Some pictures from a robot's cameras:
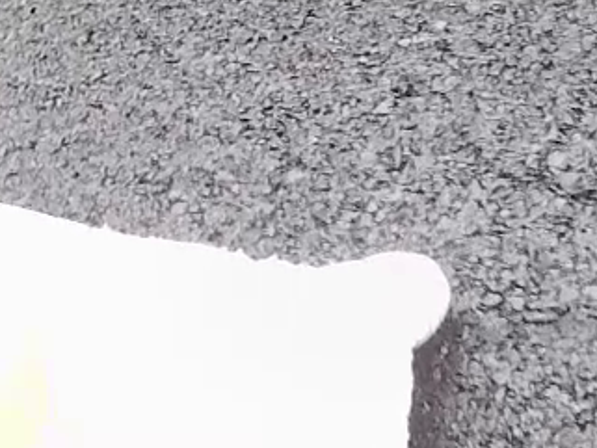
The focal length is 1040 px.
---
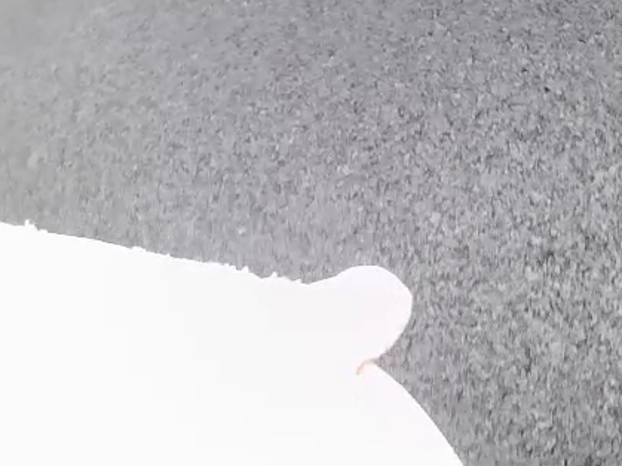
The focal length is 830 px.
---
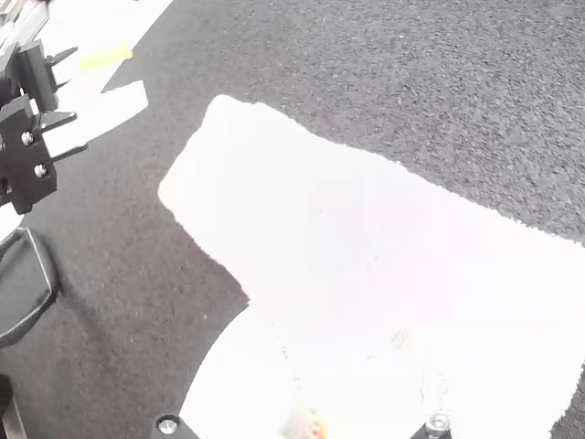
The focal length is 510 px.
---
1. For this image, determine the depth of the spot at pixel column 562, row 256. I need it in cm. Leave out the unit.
17.9
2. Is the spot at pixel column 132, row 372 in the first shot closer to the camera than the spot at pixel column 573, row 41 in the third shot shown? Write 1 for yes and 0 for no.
1
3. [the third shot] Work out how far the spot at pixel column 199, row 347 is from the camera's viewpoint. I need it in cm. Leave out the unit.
27.2
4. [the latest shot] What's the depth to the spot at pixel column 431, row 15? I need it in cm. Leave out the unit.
26.6
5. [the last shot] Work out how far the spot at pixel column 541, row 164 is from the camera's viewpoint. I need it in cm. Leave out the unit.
19.8
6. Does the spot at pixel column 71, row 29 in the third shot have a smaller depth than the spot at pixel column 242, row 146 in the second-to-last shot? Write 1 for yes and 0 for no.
0
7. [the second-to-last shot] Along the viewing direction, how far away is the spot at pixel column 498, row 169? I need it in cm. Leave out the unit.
23.9
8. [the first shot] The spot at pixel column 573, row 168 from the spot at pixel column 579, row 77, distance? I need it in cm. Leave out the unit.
1.5
